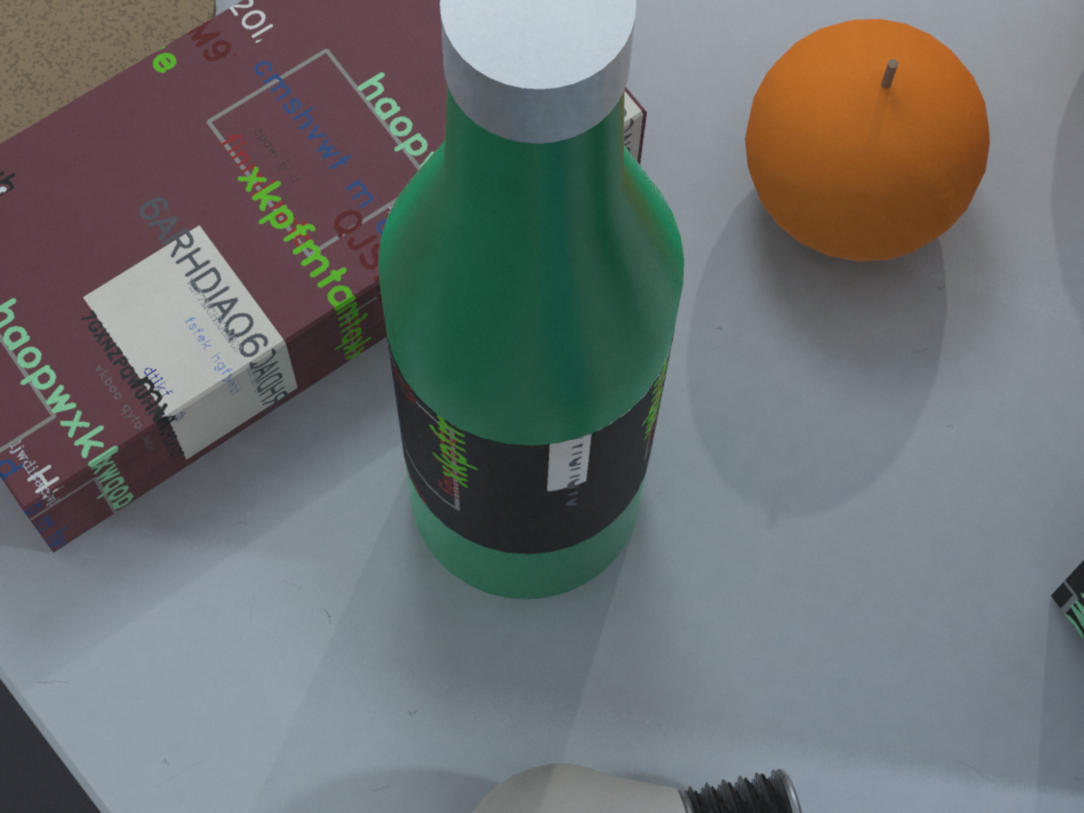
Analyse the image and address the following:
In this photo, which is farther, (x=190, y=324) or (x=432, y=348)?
(x=190, y=324)

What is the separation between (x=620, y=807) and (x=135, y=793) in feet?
0.407

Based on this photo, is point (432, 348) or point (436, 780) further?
point (436, 780)

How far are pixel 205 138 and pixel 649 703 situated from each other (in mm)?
183

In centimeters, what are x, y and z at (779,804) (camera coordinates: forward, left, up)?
(46.2, -5.4, -9.1)

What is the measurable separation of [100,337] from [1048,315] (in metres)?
0.250

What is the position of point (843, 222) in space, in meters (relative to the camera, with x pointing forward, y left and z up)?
(0.511, -0.076, 0.046)

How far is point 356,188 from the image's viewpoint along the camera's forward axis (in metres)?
0.516

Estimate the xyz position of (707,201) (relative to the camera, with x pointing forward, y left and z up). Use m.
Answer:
(0.555, -0.046, 0.056)

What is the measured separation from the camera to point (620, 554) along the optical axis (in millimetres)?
519

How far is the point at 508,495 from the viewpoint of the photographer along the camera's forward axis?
437 mm

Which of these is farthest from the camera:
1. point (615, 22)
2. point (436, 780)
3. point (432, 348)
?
point (436, 780)

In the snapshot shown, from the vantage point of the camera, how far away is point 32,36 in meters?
0.566

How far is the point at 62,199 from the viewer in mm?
513

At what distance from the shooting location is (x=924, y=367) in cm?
53.9

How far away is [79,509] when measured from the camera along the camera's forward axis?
19.82 inches

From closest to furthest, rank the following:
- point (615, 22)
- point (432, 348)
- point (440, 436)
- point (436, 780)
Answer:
point (615, 22), point (432, 348), point (440, 436), point (436, 780)

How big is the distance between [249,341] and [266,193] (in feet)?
0.134

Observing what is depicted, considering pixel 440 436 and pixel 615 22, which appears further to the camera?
pixel 440 436

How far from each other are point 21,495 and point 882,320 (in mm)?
229

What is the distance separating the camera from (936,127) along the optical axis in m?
0.503

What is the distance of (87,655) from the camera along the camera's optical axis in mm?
507

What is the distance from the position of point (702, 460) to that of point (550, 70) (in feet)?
0.774
